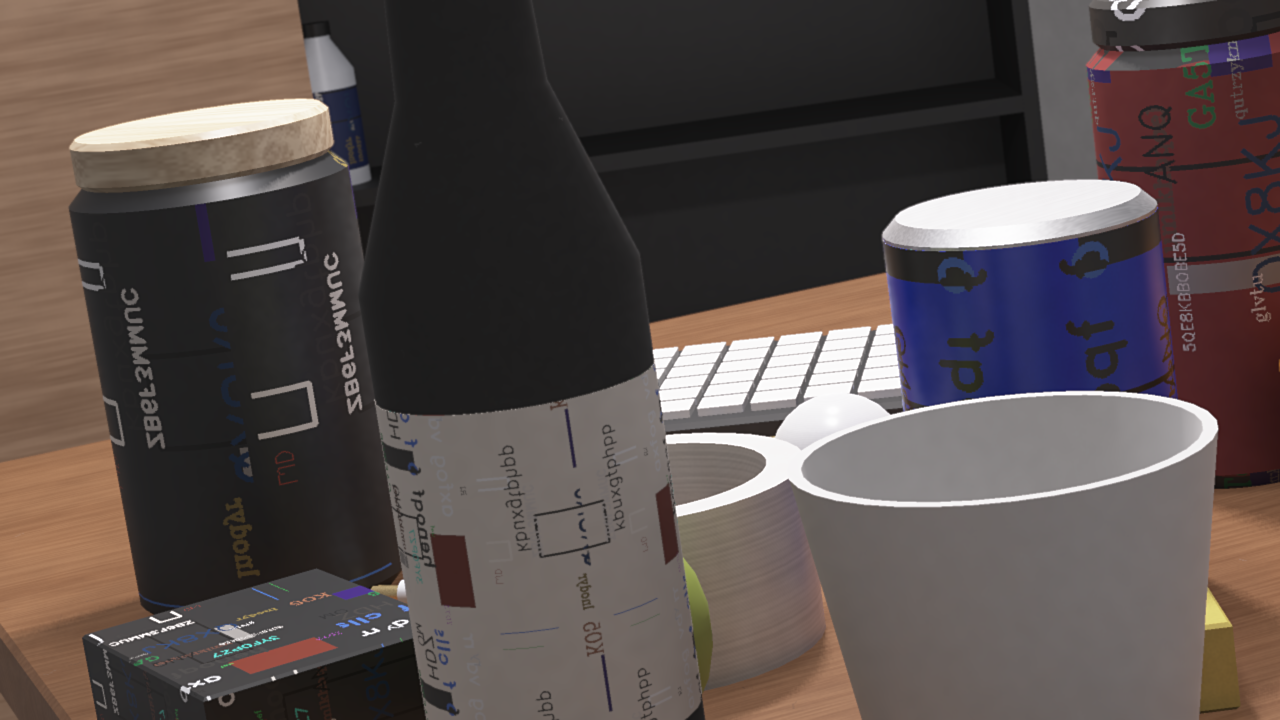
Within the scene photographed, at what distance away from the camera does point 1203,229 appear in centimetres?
83.9

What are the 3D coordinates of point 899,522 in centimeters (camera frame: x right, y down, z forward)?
(5.2, 3.3, 56.6)

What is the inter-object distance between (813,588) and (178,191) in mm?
223

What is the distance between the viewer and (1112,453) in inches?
24.88

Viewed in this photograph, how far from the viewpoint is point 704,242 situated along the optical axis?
9.543 ft

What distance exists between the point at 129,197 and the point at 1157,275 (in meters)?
0.30

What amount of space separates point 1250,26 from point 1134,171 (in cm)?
5.5

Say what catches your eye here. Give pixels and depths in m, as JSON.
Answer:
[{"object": "jar", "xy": [233, 349], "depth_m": 0.835}]

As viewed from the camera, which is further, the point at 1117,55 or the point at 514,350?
the point at 1117,55

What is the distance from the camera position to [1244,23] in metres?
0.83

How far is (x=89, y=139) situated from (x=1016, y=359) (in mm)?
299

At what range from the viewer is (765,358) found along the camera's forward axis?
3.502 feet

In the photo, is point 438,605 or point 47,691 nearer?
point 438,605

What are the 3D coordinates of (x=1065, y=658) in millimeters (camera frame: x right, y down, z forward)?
(86, 60, 569)

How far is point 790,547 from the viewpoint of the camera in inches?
29.74

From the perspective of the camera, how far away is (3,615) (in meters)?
0.92

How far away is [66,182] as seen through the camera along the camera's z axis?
1907 mm

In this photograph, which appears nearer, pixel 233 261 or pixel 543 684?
pixel 543 684
